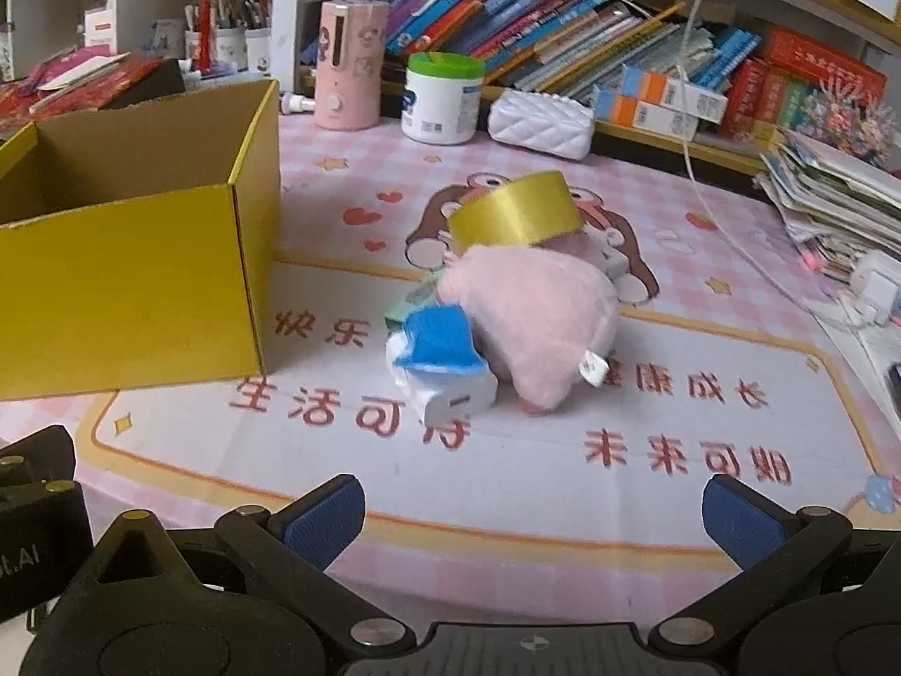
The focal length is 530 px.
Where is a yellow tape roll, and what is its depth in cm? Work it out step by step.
Location: (515, 214)
Endpoints: (449, 232), (573, 198)
Apparent size = √((573 − 449)² + (232 − 198)²) = 129 px
Real size ≈ 8.5 cm
Depth = focal length × real size ÷ apparent size = 530 × 8.5 ÷ 129 = 34.9 cm
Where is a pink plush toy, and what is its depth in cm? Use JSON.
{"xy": [543, 316], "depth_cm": 26.7}
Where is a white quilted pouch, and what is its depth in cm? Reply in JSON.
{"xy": [543, 123], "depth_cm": 57.7}
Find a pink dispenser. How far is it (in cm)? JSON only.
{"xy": [350, 67], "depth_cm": 52.8}
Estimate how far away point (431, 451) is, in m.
0.264
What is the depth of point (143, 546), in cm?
6.9
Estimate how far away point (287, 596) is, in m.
0.061
